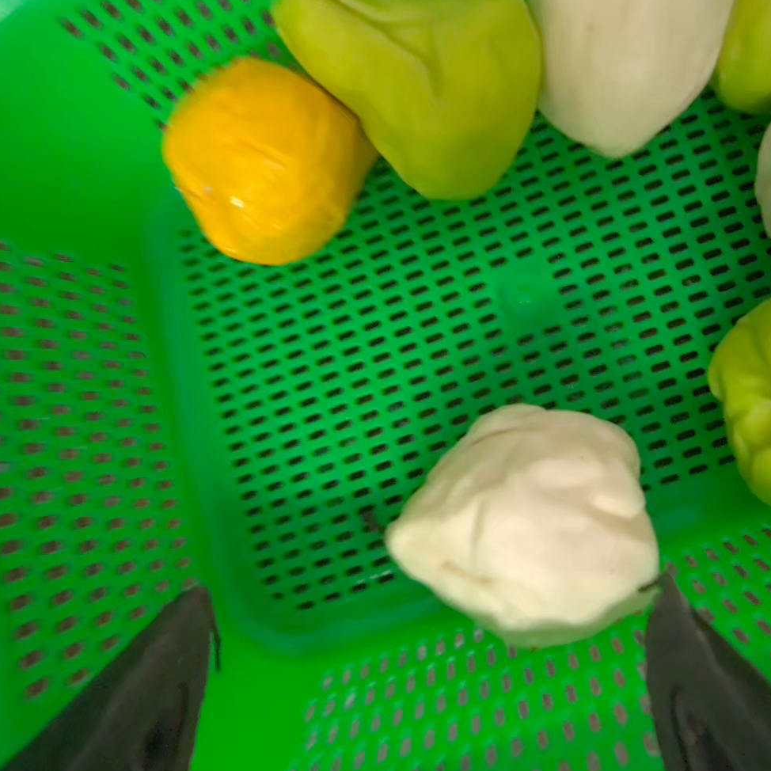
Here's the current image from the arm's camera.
Robot, how far forward along the tool axis is the basket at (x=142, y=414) from your fingertips? 10.5 cm
Robot, how far forward along the tool axis is the round orange-yellow fruit from your fingertips? 11.4 cm
how far left right up down to get on the round orange-yellow fruit left: 5.2 cm, then up: 5.3 cm
For the basket, what's the left/right correction for the gripper? left: 11.0 cm
